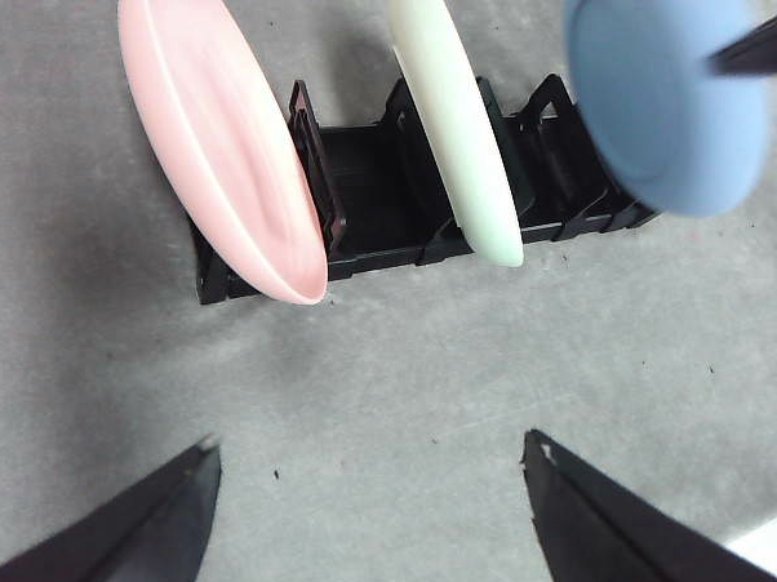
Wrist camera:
Question: Going 30 centimeters along the direction the fingers point: short of the blue plate @ (678, 129) still?
Answer: No

Question: Which way, and how far, should the hand shift sideways to be centered on the blue plate @ (678, 129), in cm? Roughly is fine.
Answer: right by 18

Question: How far past the fingertips, in the pointing direction, is the black rack @ (385, 213), in cm? Roughly is fine.
Answer: 33

